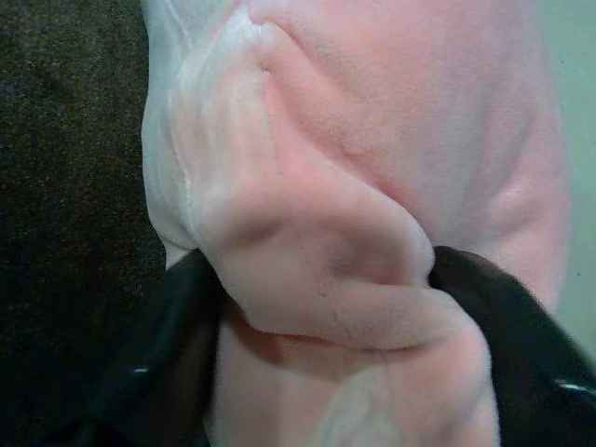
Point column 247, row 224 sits 70mm from the camera.
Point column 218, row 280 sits 79mm from the camera.
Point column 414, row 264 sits 75mm from the camera.
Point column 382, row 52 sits 75mm from the camera.
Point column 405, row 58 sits 77mm from the camera.
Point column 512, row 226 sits 105mm from the camera.
